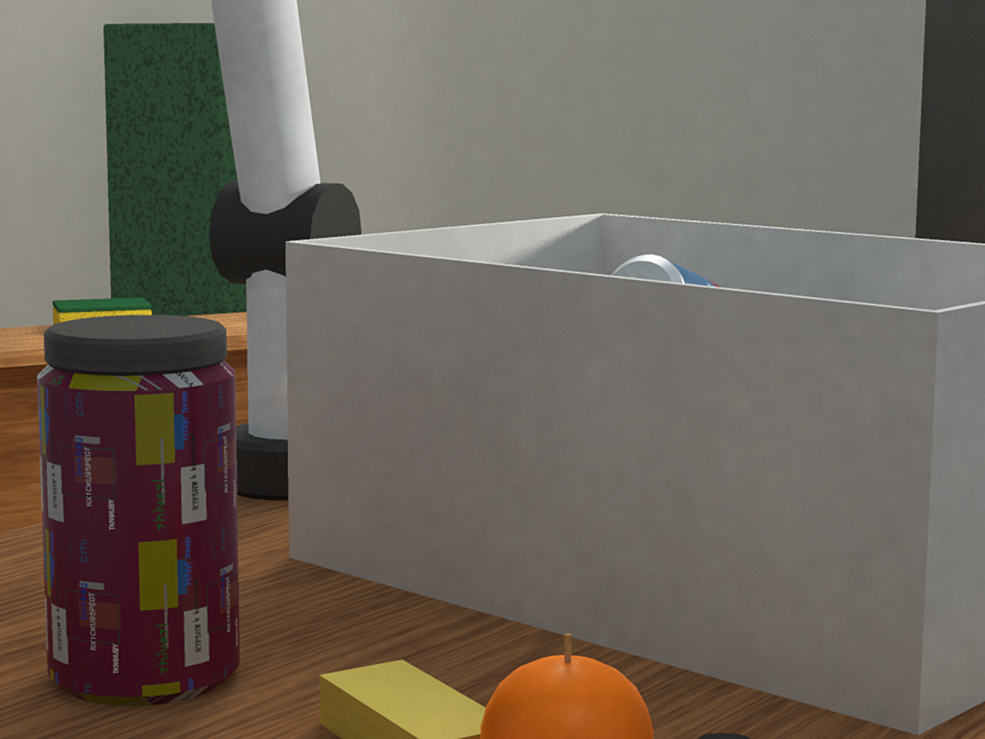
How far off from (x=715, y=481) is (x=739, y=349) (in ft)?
0.195

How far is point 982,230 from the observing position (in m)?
1.962

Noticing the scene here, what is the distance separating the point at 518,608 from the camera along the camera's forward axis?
34.45 inches

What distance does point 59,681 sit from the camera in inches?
30.14

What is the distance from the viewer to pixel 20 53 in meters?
3.267

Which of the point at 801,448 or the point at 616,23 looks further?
the point at 616,23

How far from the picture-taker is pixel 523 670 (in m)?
0.645

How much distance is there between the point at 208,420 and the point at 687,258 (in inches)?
16.93

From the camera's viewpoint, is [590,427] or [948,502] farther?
[590,427]

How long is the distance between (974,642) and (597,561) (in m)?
0.172

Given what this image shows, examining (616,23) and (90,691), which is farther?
(616,23)

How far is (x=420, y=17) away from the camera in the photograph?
364.4cm

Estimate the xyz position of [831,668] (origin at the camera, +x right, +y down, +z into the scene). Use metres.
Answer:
(0.140, 0.123, 0.757)

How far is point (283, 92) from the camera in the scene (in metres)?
1.070

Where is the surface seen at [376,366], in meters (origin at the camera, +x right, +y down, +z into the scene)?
(-0.058, -0.001, 0.923)

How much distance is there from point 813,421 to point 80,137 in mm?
2774

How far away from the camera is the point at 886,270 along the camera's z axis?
1010 millimetres
